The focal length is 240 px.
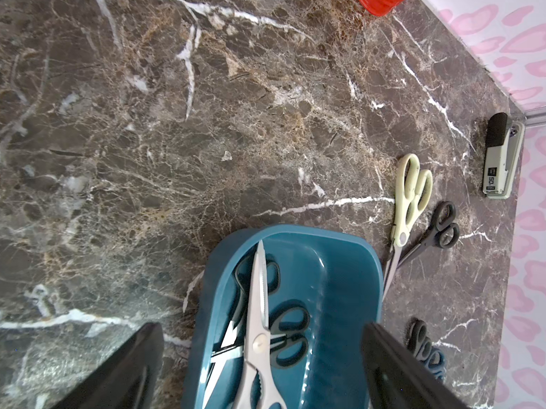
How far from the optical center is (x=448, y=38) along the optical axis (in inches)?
15.71

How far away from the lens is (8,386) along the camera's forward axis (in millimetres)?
140

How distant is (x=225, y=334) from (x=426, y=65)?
44.1 centimetres

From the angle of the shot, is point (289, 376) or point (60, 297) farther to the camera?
point (289, 376)

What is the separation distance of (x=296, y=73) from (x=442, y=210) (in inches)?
13.25

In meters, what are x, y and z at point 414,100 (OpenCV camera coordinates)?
(0.207, -0.144, 0.356)

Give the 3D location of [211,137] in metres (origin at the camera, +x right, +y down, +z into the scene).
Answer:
(-0.053, -0.054, 0.200)

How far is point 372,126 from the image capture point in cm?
31.0

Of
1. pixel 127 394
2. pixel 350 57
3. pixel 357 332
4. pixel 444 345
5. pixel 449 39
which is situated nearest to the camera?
pixel 127 394

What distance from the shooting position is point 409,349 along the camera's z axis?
374mm

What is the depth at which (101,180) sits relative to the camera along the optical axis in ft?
0.53

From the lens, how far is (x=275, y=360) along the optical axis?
0.23 metres

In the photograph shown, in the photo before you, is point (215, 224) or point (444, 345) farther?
point (444, 345)

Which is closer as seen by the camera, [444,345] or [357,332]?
[357,332]

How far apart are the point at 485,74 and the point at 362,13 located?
35.3 cm

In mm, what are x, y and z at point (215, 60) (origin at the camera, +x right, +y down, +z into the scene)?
(-50, -115, 199)

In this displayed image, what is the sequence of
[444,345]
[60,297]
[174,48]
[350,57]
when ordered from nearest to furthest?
[60,297]
[174,48]
[350,57]
[444,345]

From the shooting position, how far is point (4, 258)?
136 millimetres

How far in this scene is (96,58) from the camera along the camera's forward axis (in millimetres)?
155

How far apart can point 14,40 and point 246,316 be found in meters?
0.25

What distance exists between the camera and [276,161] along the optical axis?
23.6 cm

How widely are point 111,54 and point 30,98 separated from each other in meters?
0.06

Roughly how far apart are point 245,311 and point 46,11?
0.25 m
